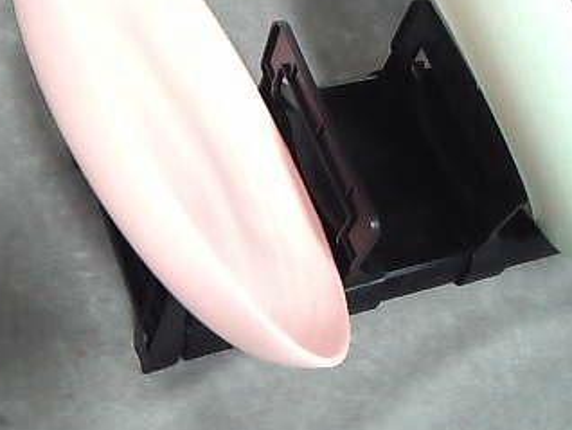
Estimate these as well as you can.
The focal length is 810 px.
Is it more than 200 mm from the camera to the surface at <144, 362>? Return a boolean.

true

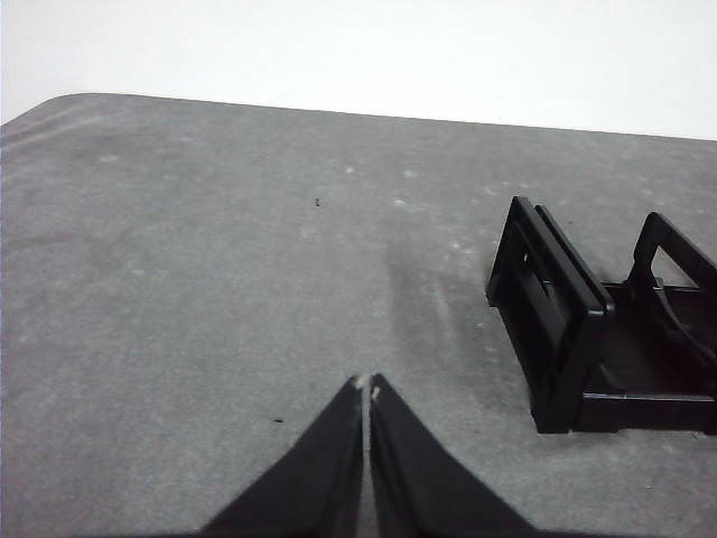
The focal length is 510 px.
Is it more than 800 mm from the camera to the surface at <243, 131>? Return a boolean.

false

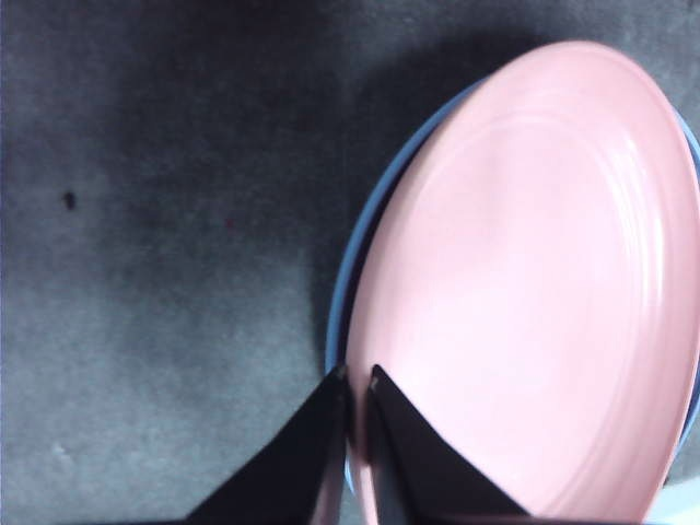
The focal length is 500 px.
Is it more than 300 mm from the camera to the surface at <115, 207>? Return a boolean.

false

